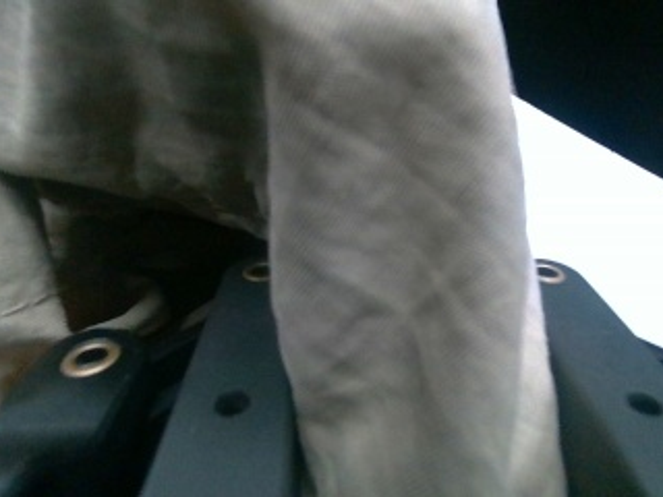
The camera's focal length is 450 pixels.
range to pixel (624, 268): 41.8 centimetres
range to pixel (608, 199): 47.2 centimetres
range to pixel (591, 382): 5.8 centimetres
